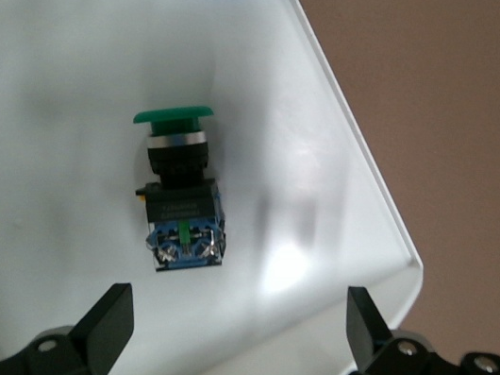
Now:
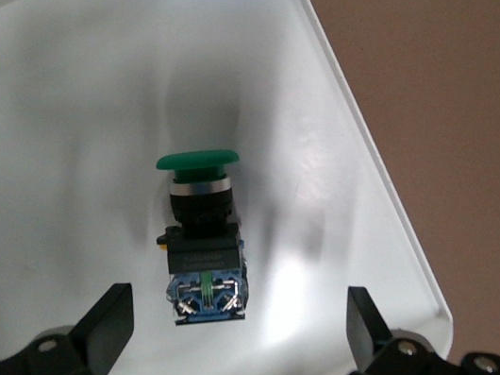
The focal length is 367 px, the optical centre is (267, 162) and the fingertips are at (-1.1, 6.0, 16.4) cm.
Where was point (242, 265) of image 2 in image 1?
[220, 216]
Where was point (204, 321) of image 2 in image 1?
[183, 267]
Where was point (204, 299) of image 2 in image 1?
[182, 247]
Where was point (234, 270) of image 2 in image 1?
[210, 218]
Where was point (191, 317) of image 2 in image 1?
[170, 264]
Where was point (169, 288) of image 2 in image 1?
[148, 237]
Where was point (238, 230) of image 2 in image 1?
[214, 183]
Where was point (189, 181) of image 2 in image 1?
[164, 134]
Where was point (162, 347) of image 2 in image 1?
[145, 293]
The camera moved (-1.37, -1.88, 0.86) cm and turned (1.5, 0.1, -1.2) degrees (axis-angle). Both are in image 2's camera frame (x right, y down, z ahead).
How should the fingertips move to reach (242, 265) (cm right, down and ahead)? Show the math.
Match in image 1: (220, 216)
Lens distortion: small
Without the rotation = (220, 216) rotated by (-1.5, -0.1, 1.2) degrees = (218, 225)
Disparity in y = 225 − 265 = -40 px
Pixels from centre = 225 − 162 = 63 px
Depth = (focal length × move down − pixels from centre × move ahead) ÷ disparity = (367 × (-1.88) − 63 × 0.86) ÷ (-40) = (-689.96 − 54.18) ÷ (-40) = -744.14 ÷ (-40) = 18.6 cm
Right of the camera = (x − centre x) × depth ÷ focal length = (242 − 267) × 18.6 ÷ 367 = -1.3 cm
Down from the camera = (y − centre y) × depth ÷ focal length = (265 − 162) × 18.6 ÷ 367 = 5.2 cm
From the fingertips = (right, down, depth) − fingertips = (-1.3, 5.2, 18.6) − (-1.1, 6.0, 16.4) = (-0.2, -0.8, 2.2) cm
Between the fingers? no
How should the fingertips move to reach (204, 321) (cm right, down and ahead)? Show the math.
Match in image 1: (183, 267)
Lens distortion: small
Without the rotation = (183, 267) rotated by (-1.5, -0.1, 1.2) degrees = (179, 276)
Disparity in y = 276 − 321 = -45 px
Pixels from centre = 276 − 162 = 114 px
Depth = (focal length × move down − pixels from centre × move ahead) ÷ disparity = (367 × (-1.88) − 114 × 0.86) ÷ (-45) = (-689.96 − 98.04) ÷ (-45) = -788 ÷ (-45) = 17.5 cm
Right of the camera = (x − centre x) × depth ÷ focal length = (204 − 267) × 17.5 ÷ 367 = -3.0 cm
Down from the camera = (y − centre y) × depth ÷ focal length = (321 − 162) × 17.5 ÷ 367 = 7.6 cm
From the fingertips = (right, down, depth) − fingertips = (-3.0, 7.6, 17.5) − (-1.1, 6.0, 16.4) = (-1.9, 1.6, 1.1) cm
Between the fingers? maybe
